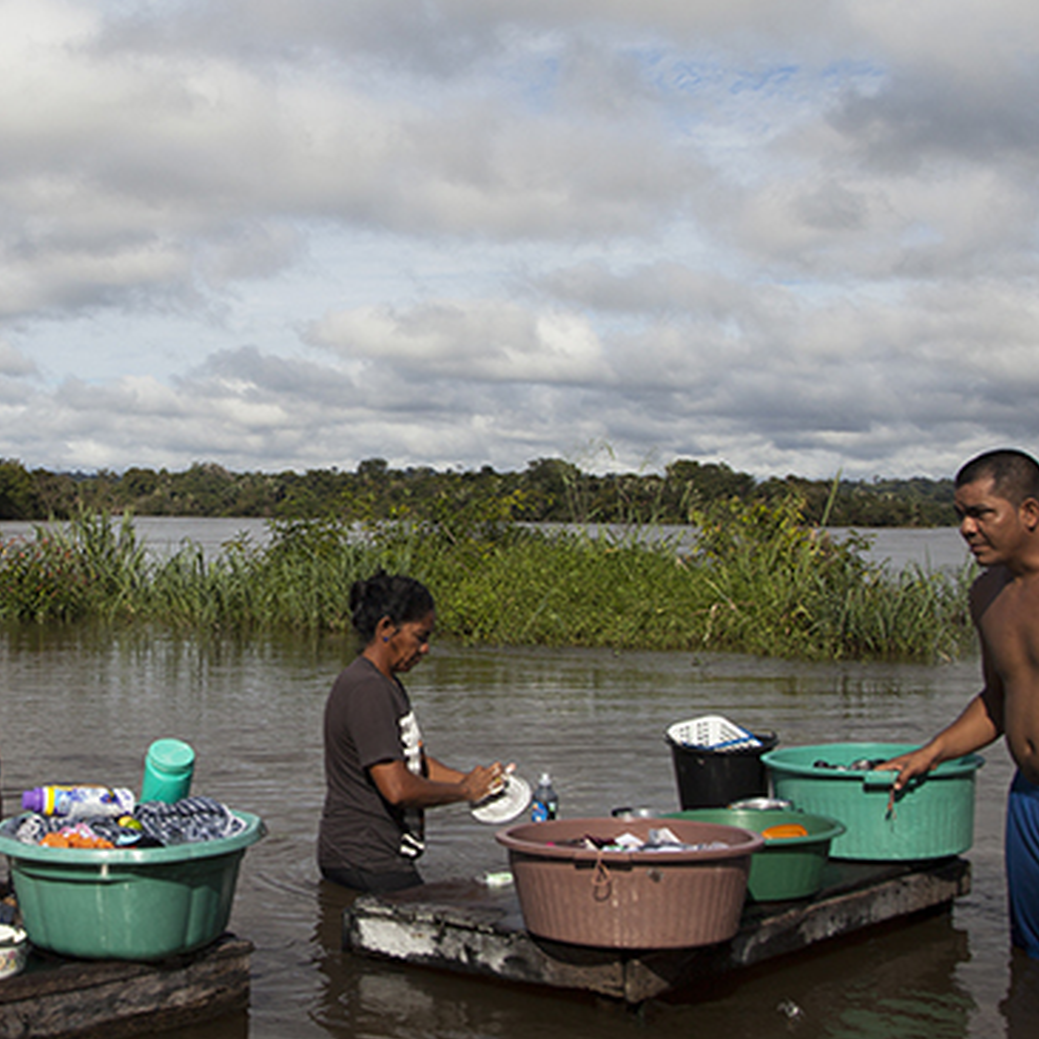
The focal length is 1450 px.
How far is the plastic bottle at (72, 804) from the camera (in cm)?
484.8
